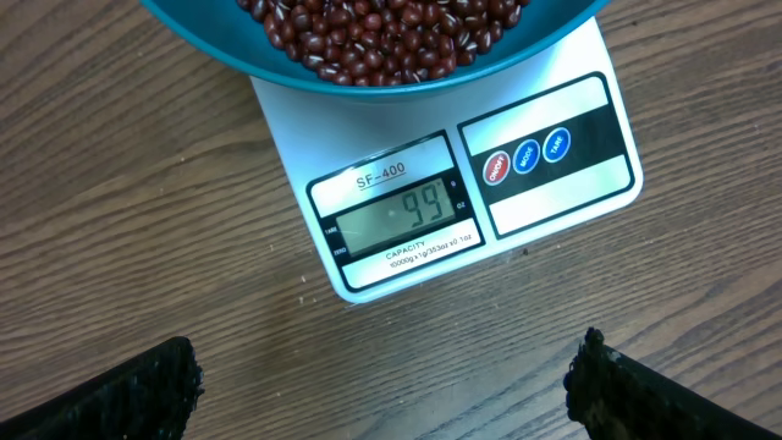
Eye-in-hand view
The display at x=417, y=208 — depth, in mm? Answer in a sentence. Its depth is about 182mm.
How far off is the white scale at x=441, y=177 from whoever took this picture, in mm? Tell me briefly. Roughly 180mm from the viewpoint.
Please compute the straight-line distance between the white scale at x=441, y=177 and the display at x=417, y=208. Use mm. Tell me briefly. Roughly 18mm.
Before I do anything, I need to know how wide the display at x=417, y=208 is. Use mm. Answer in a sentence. I'd put it at 19mm.
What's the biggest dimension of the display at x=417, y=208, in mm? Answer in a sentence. I'd guess 52mm.
